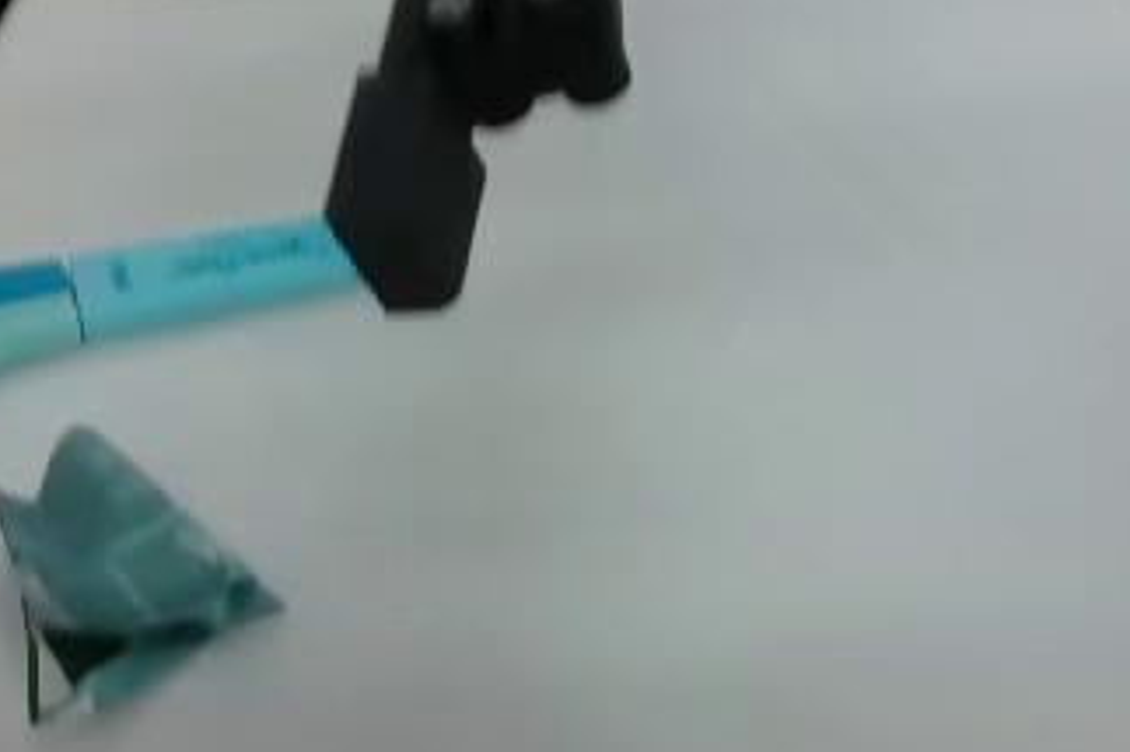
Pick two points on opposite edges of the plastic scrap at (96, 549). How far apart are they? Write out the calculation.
Real size ≈ 3.8 cm
Opposite edges: (50, 463), (163, 673)
Size in pixels = sqrt((163 - 50)^2 + (673 - 463)^2) = 238 px
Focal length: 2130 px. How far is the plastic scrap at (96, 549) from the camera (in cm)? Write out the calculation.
Depth = focal length * real size / size in pixels = 2130 * 3.8 / 238 = 34.0 cm
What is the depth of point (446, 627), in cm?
33.0
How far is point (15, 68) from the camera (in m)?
0.436
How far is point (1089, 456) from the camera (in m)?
0.344
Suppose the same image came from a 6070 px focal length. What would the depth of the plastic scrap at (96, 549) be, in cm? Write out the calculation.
Depth = focal length * real size / size in pixels = 6070 * 3.8 / 238 = 96.9 cm
